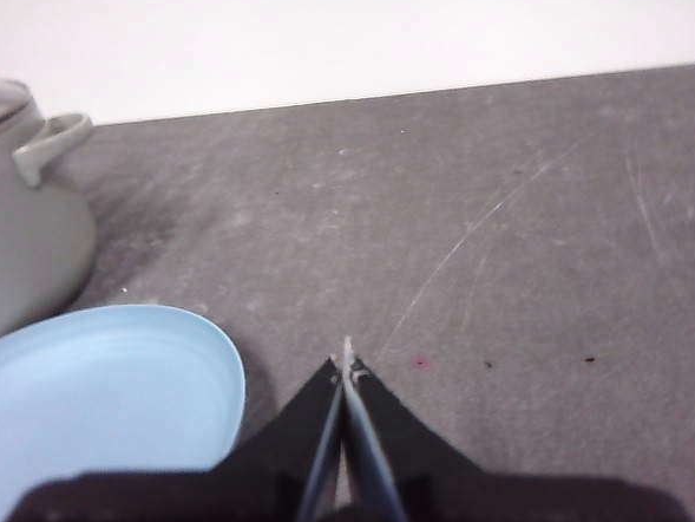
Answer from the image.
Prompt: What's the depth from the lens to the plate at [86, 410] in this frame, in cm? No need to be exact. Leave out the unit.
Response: 30

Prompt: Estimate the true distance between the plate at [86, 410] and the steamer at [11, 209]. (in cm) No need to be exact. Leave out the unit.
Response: 13

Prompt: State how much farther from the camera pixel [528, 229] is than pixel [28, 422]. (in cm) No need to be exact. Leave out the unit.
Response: 11

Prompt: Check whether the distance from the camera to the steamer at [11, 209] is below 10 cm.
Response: No

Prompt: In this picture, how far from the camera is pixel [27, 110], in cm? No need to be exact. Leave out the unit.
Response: 35

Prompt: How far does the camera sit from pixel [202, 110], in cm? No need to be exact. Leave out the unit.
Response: 78

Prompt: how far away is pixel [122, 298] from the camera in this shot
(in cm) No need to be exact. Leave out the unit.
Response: 40

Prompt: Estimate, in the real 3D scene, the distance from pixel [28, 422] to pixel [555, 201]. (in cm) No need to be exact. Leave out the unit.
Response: 40

